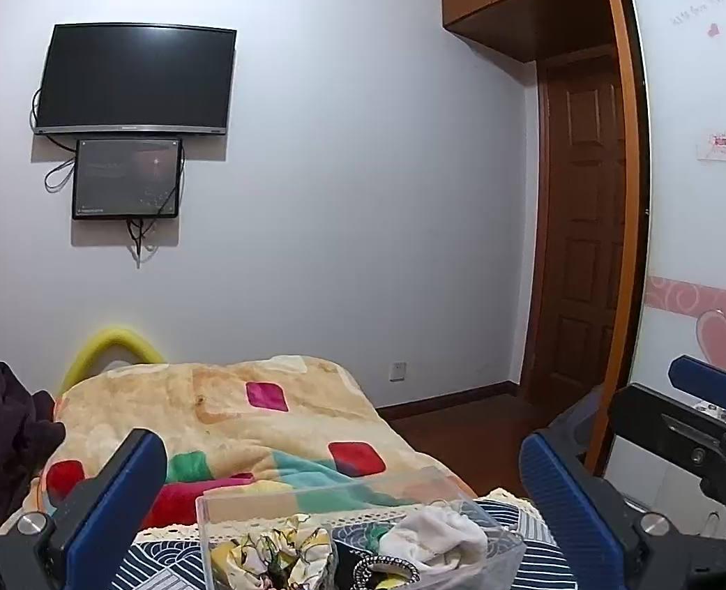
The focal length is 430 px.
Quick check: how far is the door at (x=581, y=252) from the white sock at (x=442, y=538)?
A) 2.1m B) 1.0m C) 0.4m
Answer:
A) 2.1m
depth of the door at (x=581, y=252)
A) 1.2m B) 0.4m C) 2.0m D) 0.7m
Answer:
C) 2.0m
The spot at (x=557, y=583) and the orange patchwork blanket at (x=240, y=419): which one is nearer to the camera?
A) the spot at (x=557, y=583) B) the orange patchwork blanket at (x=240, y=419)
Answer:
A) the spot at (x=557, y=583)
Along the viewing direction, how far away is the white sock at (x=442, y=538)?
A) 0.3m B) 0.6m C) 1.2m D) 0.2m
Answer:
A) 0.3m
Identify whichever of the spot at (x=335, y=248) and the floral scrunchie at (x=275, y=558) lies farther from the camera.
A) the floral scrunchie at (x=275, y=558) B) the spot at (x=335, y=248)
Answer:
B) the spot at (x=335, y=248)
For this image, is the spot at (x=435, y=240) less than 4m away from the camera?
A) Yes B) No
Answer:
A) Yes
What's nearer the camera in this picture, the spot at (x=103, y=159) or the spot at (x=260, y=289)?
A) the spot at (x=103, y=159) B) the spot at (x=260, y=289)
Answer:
A) the spot at (x=103, y=159)
